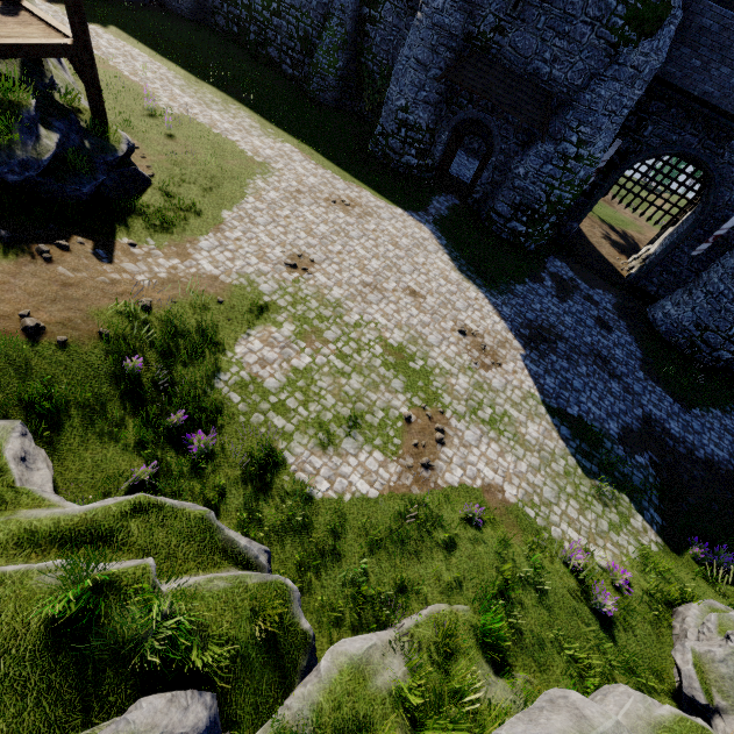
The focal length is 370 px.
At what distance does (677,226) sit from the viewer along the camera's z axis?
22.4 m

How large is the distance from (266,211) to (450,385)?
10330 mm

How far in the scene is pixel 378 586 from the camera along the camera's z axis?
8.20 m

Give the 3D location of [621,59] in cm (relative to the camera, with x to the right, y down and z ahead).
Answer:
(1081, -1303, 1569)

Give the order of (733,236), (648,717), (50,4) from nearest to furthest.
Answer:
1. (648,717)
2. (733,236)
3. (50,4)

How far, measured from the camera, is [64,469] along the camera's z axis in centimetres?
745

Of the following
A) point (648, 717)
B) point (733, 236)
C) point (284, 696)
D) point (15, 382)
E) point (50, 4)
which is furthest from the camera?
point (50, 4)

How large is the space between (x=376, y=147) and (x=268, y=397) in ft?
62.2

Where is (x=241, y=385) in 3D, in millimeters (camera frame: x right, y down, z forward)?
(-3434, 507, 10182)

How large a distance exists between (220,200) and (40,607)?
1416 centimetres

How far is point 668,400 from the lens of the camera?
16.4m

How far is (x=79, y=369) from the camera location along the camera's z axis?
8.39 m

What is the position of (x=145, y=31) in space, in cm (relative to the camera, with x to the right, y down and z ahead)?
(-1391, -2107, 2337)

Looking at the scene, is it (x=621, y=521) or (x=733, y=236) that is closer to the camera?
(x=621, y=521)

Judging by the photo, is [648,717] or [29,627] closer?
[29,627]

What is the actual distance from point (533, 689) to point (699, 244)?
23.7 m

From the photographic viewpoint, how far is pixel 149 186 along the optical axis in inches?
554

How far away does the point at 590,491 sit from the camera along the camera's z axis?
11.6 m

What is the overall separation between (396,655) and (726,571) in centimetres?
1166

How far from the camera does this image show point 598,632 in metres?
8.57

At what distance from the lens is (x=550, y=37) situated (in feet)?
54.1

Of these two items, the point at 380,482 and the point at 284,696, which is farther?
the point at 380,482

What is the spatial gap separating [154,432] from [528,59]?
22.0 metres
